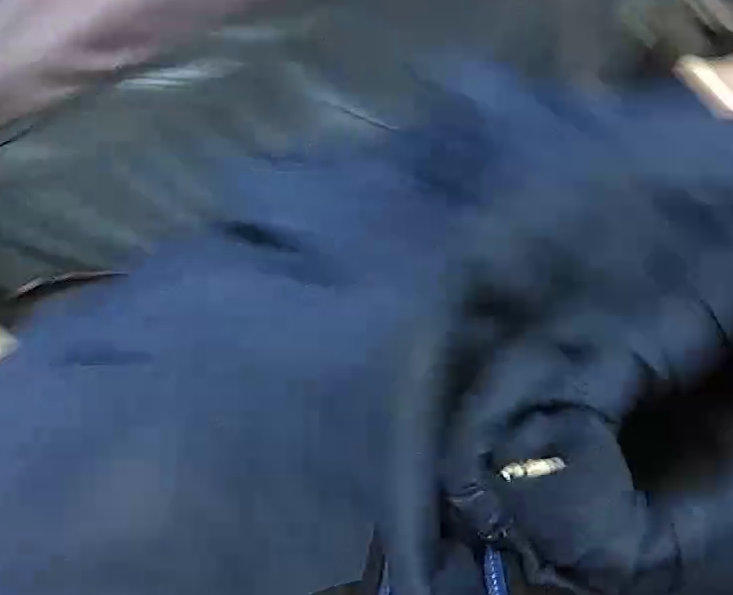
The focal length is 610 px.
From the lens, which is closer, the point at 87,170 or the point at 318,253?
the point at 318,253

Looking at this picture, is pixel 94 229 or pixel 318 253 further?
pixel 94 229

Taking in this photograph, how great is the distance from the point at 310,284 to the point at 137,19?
623 mm

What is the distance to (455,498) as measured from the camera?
0.107 m

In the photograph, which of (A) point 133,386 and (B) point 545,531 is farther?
(A) point 133,386

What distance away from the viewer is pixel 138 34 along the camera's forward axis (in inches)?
27.59

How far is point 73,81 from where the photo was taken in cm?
77.4

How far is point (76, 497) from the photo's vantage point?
0.208 meters

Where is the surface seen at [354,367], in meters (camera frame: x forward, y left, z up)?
(0.212, 0.004, -0.024)

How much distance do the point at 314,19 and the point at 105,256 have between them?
729 mm

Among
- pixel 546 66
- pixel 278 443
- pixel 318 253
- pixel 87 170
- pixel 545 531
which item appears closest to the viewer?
pixel 545 531

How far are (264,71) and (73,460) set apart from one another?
0.610 metres

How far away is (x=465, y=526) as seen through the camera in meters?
0.104

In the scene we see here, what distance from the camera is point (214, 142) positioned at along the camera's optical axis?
2.800ft

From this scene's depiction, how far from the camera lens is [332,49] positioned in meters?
0.682

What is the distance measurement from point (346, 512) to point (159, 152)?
2.718 ft

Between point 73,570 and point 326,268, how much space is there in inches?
6.10

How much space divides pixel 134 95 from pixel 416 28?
0.406 meters

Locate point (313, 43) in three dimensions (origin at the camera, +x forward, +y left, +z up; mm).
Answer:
(678, 68, 299)

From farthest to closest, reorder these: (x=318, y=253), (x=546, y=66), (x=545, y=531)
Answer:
1. (x=546, y=66)
2. (x=318, y=253)
3. (x=545, y=531)

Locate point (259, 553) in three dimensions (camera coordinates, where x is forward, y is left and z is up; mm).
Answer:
(177, 35, -78)

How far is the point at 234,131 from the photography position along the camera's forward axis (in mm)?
829

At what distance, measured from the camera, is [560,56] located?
648 millimetres
